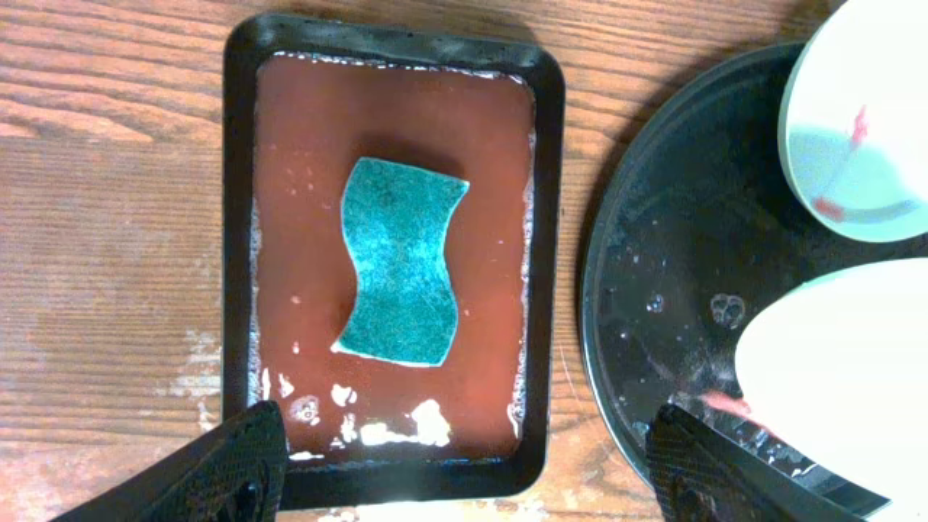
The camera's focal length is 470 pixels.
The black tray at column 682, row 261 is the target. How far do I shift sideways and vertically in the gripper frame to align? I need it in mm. 151 mm right, then 74 mm down
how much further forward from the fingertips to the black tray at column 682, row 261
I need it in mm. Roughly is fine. 228 mm
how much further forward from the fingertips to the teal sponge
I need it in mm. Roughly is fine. 194 mm
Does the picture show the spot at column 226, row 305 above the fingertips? yes
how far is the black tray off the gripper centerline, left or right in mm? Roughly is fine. 151 mm right
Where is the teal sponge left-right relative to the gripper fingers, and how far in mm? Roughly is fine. 41 mm left
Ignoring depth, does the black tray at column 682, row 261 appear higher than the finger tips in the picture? yes
